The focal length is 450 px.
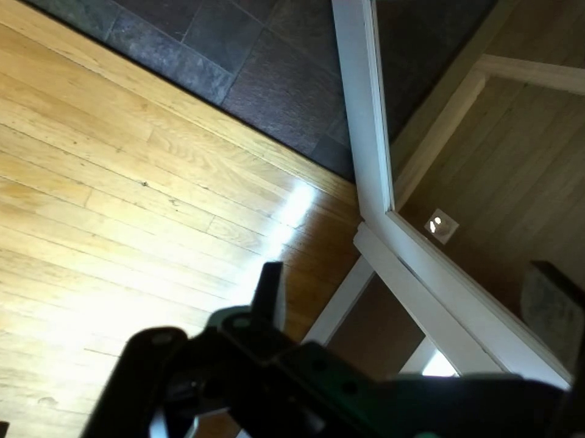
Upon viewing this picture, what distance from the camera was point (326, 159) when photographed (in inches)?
52.33

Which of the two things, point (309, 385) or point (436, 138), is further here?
point (436, 138)

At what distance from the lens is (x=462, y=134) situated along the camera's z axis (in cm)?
122.4

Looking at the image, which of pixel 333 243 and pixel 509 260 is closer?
pixel 509 260

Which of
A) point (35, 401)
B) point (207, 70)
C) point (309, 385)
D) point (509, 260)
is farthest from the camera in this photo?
point (35, 401)

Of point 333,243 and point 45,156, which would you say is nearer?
point 45,156

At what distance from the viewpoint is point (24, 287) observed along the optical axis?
125.7cm

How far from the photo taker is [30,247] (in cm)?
121.7

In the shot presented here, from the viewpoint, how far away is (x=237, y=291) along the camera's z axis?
144.0cm

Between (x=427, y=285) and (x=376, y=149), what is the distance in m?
0.378

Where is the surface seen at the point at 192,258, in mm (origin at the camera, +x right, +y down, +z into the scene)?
(-295, 119, 1348)

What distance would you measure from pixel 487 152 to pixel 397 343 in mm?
588

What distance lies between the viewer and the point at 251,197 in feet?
4.326

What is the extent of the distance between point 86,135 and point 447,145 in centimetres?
95.8

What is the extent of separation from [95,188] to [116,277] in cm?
26.8

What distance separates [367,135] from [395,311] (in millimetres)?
532

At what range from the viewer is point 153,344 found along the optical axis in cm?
10.7

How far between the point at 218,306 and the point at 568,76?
115.4 cm

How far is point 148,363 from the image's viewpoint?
101mm

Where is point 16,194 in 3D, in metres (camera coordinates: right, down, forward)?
(-0.679, -0.061, 1.156)

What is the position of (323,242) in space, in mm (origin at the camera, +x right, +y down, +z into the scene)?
(102, 77, 1451)

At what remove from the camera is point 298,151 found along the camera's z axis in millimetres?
1294

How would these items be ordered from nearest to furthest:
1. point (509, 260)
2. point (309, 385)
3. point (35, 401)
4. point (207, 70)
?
point (309, 385), point (509, 260), point (207, 70), point (35, 401)
